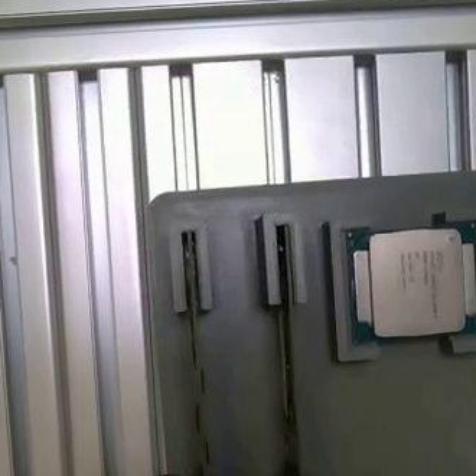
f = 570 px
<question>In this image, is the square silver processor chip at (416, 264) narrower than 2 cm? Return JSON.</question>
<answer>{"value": false}</answer>
